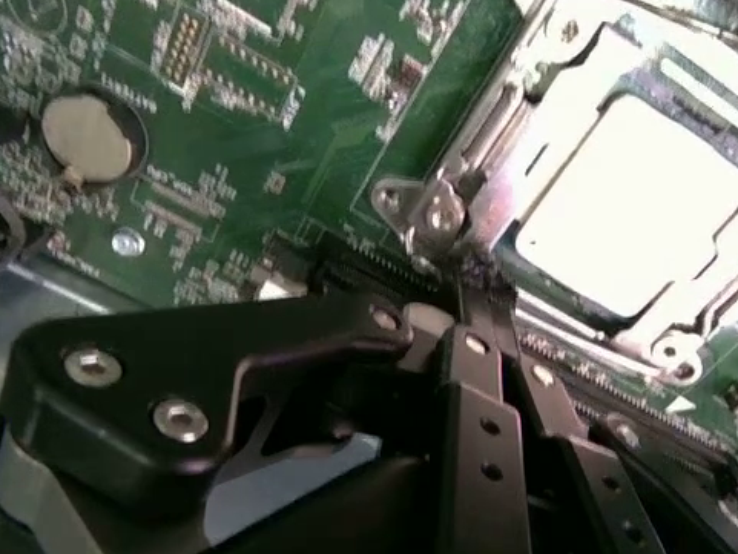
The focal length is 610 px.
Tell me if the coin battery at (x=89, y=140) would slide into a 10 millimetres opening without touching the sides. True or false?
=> False
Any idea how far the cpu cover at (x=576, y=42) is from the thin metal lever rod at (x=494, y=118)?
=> The real-world distance between the cpu cover at (x=576, y=42) and the thin metal lever rod at (x=494, y=118) is approximately 22 millimetres.
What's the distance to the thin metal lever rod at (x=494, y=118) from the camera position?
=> The distance from the camera to the thin metal lever rod at (x=494, y=118) is 129 millimetres.
